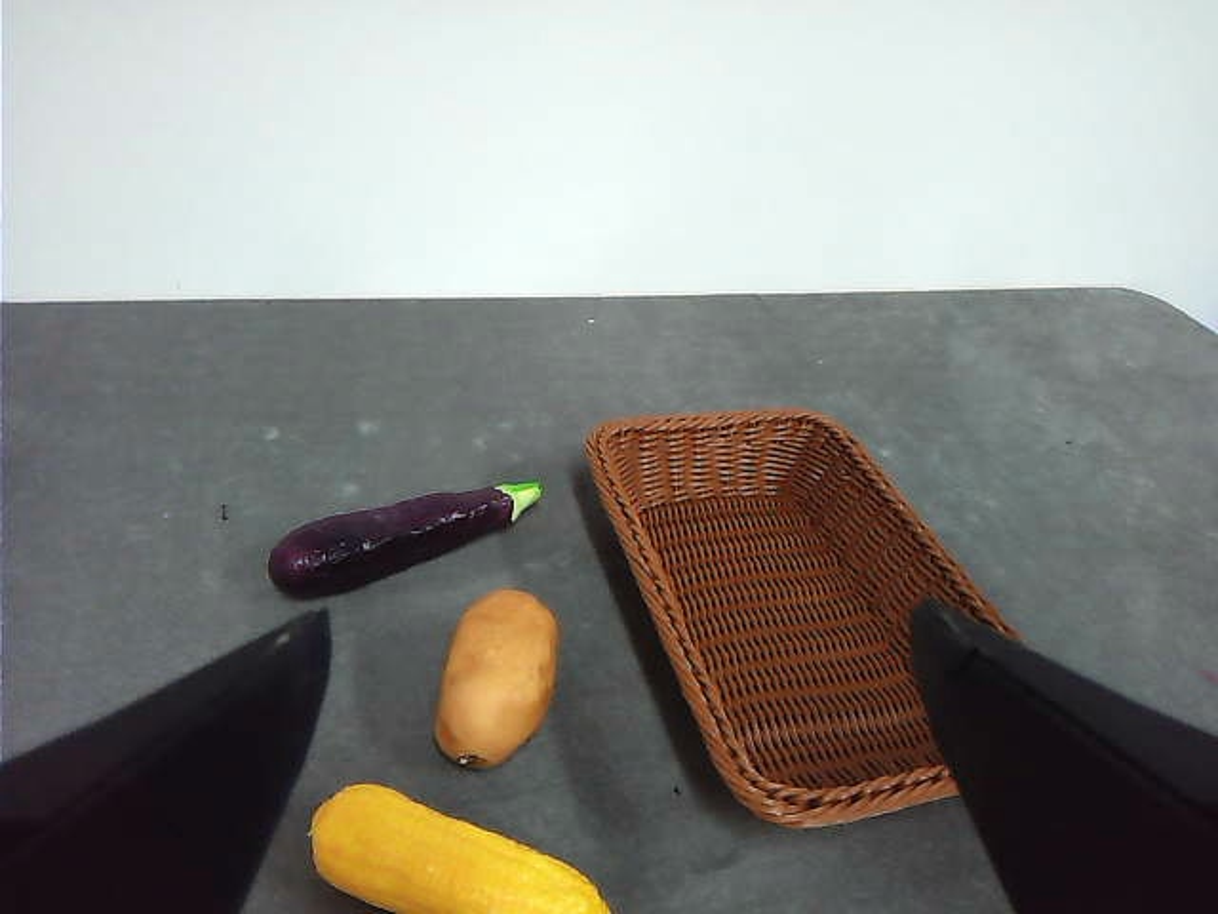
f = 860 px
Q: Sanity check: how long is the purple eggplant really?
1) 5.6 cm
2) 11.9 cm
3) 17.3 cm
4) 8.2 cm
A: 3
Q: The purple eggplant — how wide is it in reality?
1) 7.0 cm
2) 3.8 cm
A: 2
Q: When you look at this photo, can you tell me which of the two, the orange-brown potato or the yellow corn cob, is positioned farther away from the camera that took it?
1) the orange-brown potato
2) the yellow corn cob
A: 1
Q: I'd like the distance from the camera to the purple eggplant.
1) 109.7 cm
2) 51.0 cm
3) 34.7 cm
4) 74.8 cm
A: 2
